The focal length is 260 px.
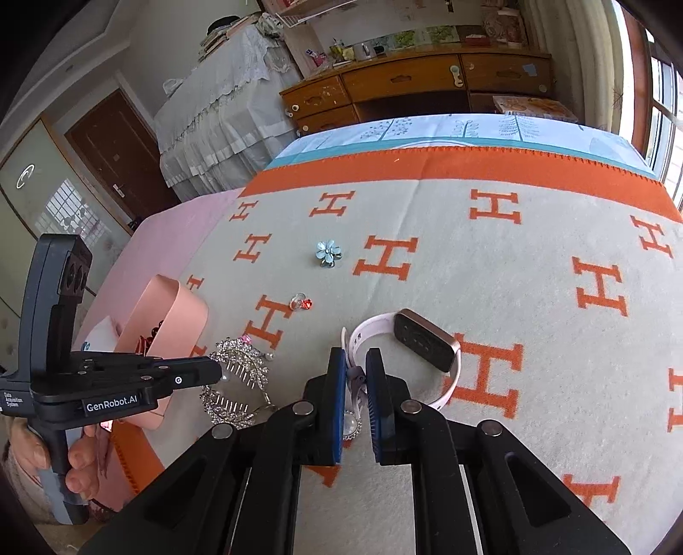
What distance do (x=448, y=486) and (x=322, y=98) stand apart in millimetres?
1304

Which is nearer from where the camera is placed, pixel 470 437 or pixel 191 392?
pixel 470 437

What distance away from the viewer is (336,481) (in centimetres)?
12.6

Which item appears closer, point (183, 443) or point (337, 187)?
point (183, 443)

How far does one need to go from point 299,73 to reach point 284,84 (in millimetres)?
148

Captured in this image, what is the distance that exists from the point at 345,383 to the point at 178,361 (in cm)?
13.7

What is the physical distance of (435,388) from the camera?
0.140m

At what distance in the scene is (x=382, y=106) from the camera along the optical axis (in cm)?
93.8

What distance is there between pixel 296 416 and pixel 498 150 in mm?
327

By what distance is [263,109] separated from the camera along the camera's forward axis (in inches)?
41.06

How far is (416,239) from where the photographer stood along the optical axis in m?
0.208

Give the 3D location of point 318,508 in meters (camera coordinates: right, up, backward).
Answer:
(-0.021, -0.131, -0.118)

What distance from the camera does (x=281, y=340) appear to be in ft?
0.659

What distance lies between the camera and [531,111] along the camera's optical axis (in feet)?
1.513

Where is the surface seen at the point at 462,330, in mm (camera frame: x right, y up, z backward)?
(68, -23, -153)

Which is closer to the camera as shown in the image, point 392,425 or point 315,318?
point 392,425

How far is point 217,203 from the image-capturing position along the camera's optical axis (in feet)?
2.668

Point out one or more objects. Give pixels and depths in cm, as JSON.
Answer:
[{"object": "pink smartwatch", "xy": [425, 341], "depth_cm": 14.4}]
